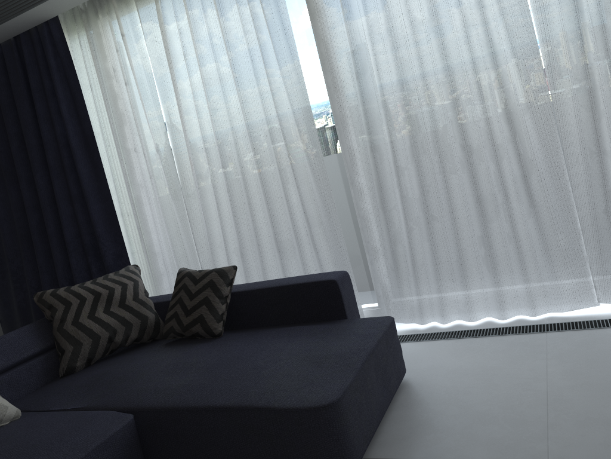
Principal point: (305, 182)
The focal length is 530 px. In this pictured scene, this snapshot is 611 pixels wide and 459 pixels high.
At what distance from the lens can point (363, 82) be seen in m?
2.97

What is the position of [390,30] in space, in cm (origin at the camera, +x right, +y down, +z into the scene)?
(46, -83, 288)

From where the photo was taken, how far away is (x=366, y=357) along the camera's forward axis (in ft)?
6.77

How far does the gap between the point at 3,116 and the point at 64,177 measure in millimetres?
741

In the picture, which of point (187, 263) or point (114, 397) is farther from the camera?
point (187, 263)

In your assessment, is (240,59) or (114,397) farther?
(240,59)

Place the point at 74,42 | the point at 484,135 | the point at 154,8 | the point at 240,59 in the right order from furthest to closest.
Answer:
the point at 74,42 → the point at 154,8 → the point at 240,59 → the point at 484,135

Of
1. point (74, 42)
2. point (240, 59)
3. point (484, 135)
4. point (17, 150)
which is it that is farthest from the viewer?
point (17, 150)

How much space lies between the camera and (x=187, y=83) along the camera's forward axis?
3.61 metres

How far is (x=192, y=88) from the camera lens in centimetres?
355

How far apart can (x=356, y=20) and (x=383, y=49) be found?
23 centimetres

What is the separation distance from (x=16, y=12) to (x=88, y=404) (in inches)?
106

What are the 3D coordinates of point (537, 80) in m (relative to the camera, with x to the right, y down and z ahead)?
(1.17, -0.51, 2.66)

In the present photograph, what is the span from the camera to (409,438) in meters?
1.96

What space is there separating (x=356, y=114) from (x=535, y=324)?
1.49m

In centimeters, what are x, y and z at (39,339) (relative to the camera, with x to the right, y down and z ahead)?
(-140, 82, 276)

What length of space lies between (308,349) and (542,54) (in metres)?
1.83

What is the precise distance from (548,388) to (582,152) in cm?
119

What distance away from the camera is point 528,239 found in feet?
9.17

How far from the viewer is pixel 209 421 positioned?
76.7 inches

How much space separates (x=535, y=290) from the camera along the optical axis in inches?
110

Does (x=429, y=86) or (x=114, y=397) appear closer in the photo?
(x=114, y=397)

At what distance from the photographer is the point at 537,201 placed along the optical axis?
2.71 meters
